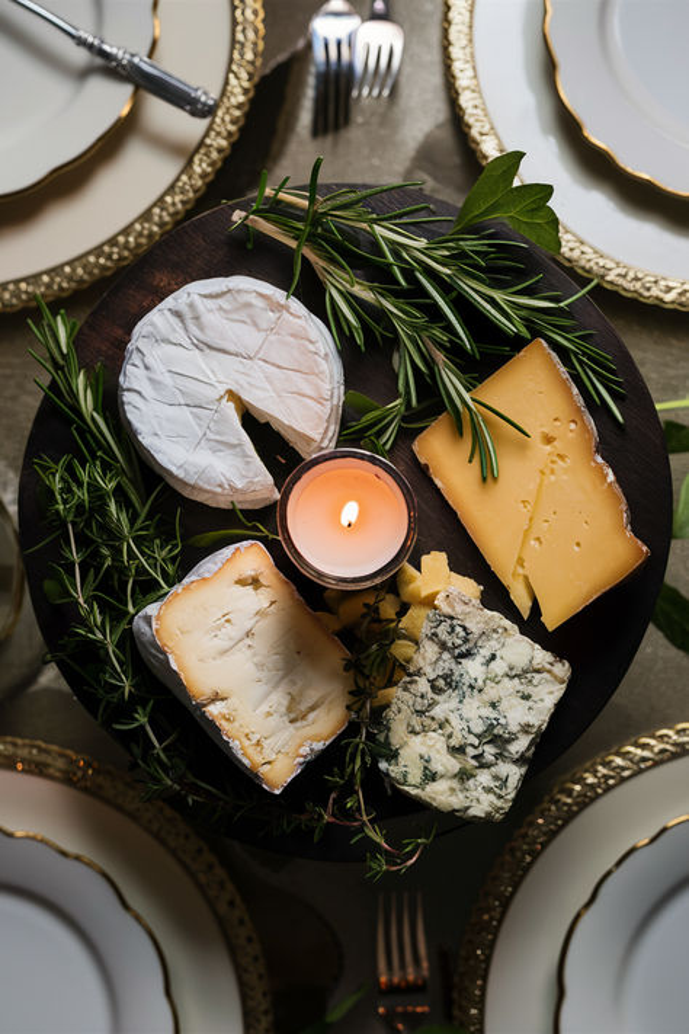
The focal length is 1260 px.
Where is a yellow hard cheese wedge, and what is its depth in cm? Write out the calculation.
Location: (537, 490)
Opposite edges: (493, 374), (580, 607)
Apparent span = √((580 - 493)² + (607 - 374)²) = 249 px
Actual span ≈ 10.6 cm
Distance from the camera = focal length × actual span / apparent span = 1260 × 10.6 / 249 = 53.6 cm
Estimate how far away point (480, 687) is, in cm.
51.8
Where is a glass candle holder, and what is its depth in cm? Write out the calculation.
Location: (346, 518)
Opposite edges: (297, 467), (397, 569)
Apparent span = √((397 - 297)² + (569 - 467)²) = 143 px
Actual span ≈ 6.0 cm
Distance from the camera = focal length × actual span / apparent span = 1260 × 6.0 / 143 = 52.9 cm
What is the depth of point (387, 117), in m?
0.631
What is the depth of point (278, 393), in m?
0.532
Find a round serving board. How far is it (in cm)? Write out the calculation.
Location: (438, 521)
Opposite edges: (77, 346), (647, 620)
Apparent span = √((647 - 77)² + (620 - 346)²) = 632 px
Actual span ≈ 27.4 cm
Distance from the camera = focal length × actual span / apparent span = 1260 × 27.4 / 632 = 54.6 cm
